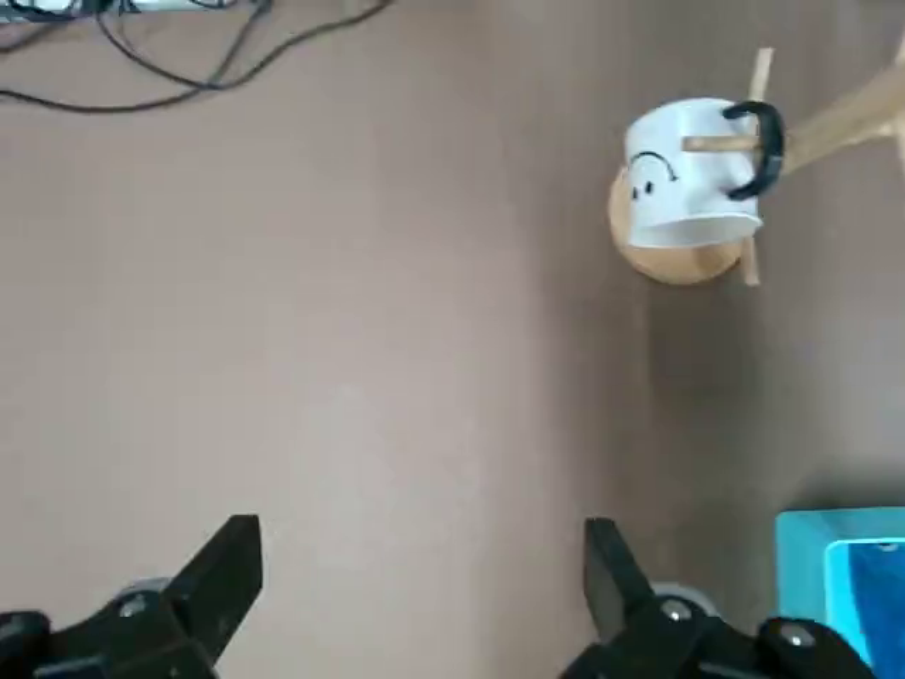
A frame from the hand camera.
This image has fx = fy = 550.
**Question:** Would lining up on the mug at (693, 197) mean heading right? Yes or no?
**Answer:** Yes

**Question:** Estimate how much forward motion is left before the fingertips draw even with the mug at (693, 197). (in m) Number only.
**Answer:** 0.240

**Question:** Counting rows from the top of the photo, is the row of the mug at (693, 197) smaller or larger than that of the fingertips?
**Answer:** Smaller

